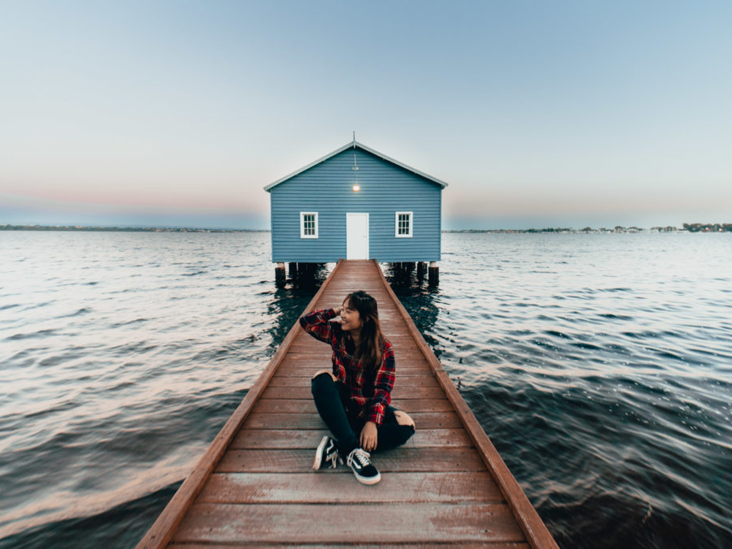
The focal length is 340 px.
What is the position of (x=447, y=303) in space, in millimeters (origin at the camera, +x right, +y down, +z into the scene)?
(3601, 1292, 15160)

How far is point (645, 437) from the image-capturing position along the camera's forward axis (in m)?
5.13

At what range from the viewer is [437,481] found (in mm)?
2624

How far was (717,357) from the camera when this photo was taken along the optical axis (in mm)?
8578

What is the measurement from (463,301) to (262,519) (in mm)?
14462

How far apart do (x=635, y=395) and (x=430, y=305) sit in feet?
27.7

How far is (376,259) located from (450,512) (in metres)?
15.5

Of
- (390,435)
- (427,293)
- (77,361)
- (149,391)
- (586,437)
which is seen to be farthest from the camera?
(427,293)

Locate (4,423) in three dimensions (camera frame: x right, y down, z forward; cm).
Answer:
(-593, 244, 539)

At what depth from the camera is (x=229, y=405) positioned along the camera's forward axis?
6.01 meters

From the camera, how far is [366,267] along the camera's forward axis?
1543 cm

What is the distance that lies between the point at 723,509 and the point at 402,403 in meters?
3.66

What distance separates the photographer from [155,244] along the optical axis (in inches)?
3006

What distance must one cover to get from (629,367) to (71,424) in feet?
36.4

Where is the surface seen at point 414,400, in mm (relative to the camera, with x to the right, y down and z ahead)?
(567, 1493, 4016)

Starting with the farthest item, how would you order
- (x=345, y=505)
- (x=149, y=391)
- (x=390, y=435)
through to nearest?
(x=149, y=391) → (x=390, y=435) → (x=345, y=505)

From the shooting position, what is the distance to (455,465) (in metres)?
2.84

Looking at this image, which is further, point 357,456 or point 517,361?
point 517,361

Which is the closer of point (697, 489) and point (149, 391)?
point (697, 489)

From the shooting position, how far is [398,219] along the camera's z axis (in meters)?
17.6

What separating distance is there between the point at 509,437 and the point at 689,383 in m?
4.77

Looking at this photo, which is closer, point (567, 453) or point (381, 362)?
point (381, 362)

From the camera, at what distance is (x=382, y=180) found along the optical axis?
56.1 feet
